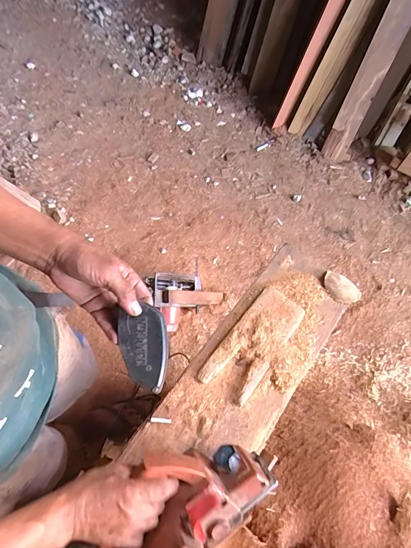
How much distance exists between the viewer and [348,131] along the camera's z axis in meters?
1.776

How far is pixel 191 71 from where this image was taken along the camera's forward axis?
86.20 inches

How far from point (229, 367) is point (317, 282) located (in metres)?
0.294

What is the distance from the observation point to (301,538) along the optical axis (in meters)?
0.792

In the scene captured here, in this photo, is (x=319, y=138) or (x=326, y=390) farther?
(x=319, y=138)

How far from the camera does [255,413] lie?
65.6cm

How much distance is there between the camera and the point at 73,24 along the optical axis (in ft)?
7.510

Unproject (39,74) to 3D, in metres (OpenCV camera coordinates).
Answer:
(-1.059, -1.268, 2.124)

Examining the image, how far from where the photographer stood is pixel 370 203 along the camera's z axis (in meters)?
1.750

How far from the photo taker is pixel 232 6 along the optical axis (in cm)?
198.7

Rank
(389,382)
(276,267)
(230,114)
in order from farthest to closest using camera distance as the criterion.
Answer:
(230,114) > (389,382) > (276,267)

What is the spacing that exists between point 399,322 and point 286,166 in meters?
1.010

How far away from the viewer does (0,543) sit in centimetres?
36.0

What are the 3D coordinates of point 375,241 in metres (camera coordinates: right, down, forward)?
(0.851, -0.163, 1.671)

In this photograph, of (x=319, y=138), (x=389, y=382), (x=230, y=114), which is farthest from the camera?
(x=230, y=114)

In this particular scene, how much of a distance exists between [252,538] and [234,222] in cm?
129.5

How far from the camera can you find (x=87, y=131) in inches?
75.93

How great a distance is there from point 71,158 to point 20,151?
0.860 ft

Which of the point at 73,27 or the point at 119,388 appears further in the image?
the point at 73,27

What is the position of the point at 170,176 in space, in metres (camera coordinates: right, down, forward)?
(-0.194, -0.535, 1.830)

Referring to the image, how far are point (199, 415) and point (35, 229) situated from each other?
0.454 m

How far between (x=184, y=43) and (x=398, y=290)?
2109 millimetres
